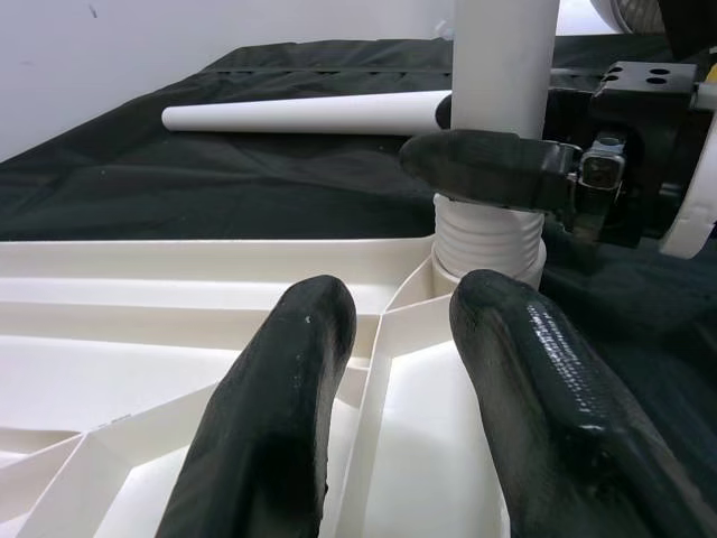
Q1. Distance between the spot at [688, 424] and the spot at [285, 321] please
Report lengths in mm.
A1. Approximately 181 mm.

Q2. Compute the depth of the spot at [220, 408] in camera coordinates. Report lengths in mm.
A2. Looks like 61 mm.

Q3. Can you measure the spot at [87, 247] to the spot at [47, 205]? Report lengths in mm.
A3. It comes to 136 mm.

Q4. Which of these is closer to the viewer: the spot at [126, 389] or the spot at [87, 247]?
A4. Looks like the spot at [126, 389].

Q5. depth from camera for the spot at [688, 424]
Report lengths in mm.
A5. The camera is 178 mm from the spot at [688, 424].

Q6. Determine the distance from the spot at [220, 408] to the spot at [555, 363]. Report lengths in mm.
A6. They're about 47 mm apart.

Q7. Which object, the spot at [47, 205] or the spot at [285, 321], has more distance to the camera?
A7. The spot at [47, 205] sits farther back.

